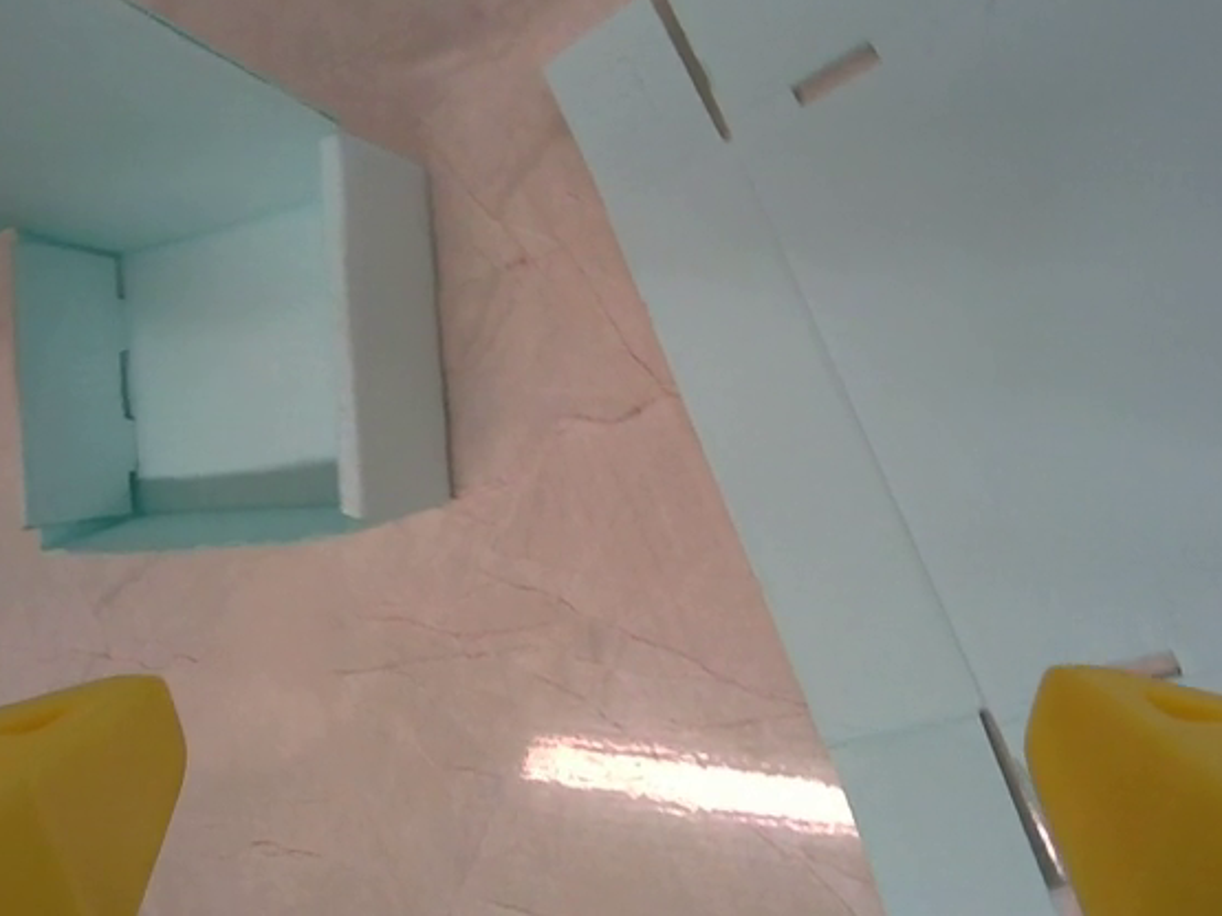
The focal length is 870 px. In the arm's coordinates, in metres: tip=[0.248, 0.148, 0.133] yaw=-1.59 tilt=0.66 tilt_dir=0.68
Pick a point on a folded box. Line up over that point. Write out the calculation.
Folded box: at (225, 364)
Spot straight below the gripper: (835, 549)
Error right in the image ≈ -0.207 m
Error up in the image ≈ 0.052 m
Image right, in the arm's axes = (cos(yaw), sin(yaw)) = (cos(-1.59), sin(-1.59)) = (-0.019, -1.000)
Image up, in the arm's axes = (-sin(yaw), cos(yaw)) = (1.000, -0.019)
Move = error right × image right + error up × image up = -0.207 × (-0.019, -1.000) + 0.052 × (1.000, -0.019) = (0.056, 0.206) m
Goal = tip + move = (0.248, 0.148) + (0.056, 0.206) = (0.304, 0.354) m
Length of the move = √(0.056² + 0.206²) = 0.213 m
Lined up before the move (within 0.02 m)? 0.213 ≥ 0.02, so no
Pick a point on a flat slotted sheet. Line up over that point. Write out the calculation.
Flat slotted sheet: at (994, 278)
Spot straight below the gripper: (835, 549)
Error right in the image ≈ 0.036 m
Error up in the image ≈ 0.061 m
Image right, in the arm's axes = (cos(yaw), sin(yaw)) = (cos(-1.59), sin(-1.59)) = (-0.019, -1.000)
Image up, in the arm's axes = (-sin(yaw), cos(yaw)) = (1.000, -0.019)
Move = error right × image right + error up × image up = 0.036 × (-0.019, -1.000) + 0.061 × (1.000, -0.019) = (0.060, -0.037) m
Goal = tip + move = (0.248, 0.148) + (0.060, -0.037) = (0.308, 0.111) m
Length of the move = √(0.060² + (-0.037)²) = 0.070 m
Lined up before the move (within 0.02 m)? 0.070 ≥ 0.02, so no
